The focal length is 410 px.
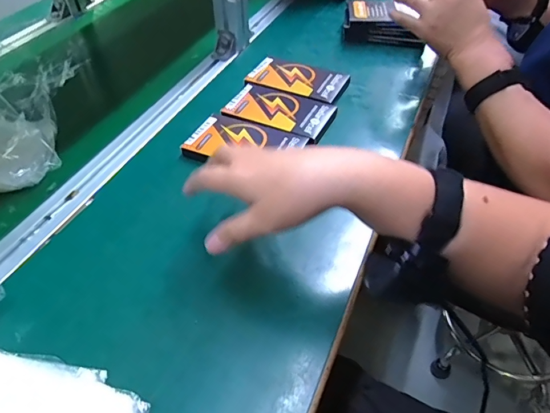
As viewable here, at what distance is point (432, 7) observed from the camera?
514mm

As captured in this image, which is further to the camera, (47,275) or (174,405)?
(47,275)

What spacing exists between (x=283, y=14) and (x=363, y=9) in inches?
6.19

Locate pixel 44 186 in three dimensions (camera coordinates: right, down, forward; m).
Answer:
(-0.260, -0.022, 0.469)

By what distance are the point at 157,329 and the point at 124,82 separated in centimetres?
70.5

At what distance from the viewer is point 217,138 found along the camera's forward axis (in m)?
0.501

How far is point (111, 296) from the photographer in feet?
1.231

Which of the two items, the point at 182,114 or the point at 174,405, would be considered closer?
the point at 174,405

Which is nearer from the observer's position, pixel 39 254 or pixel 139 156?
pixel 39 254

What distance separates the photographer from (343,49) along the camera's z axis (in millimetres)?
666

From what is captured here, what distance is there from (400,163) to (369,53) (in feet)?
1.404

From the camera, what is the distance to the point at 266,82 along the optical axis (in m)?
0.589

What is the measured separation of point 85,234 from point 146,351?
162 mm

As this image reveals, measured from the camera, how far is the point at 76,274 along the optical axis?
397 mm

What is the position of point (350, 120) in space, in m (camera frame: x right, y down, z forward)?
(0.102, -0.115, 0.557)

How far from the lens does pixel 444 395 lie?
1.035 m

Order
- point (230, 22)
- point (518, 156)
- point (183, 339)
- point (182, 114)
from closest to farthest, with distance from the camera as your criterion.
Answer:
point (183, 339) < point (518, 156) < point (182, 114) < point (230, 22)

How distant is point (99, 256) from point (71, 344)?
0.098m

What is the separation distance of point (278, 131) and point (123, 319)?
0.922 ft

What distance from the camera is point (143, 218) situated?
443 mm

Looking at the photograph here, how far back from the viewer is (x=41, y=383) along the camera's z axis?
0.314 m

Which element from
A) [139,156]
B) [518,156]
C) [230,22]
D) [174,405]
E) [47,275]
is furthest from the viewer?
[230,22]

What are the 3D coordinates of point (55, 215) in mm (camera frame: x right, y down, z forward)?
(-235, 10, 444)
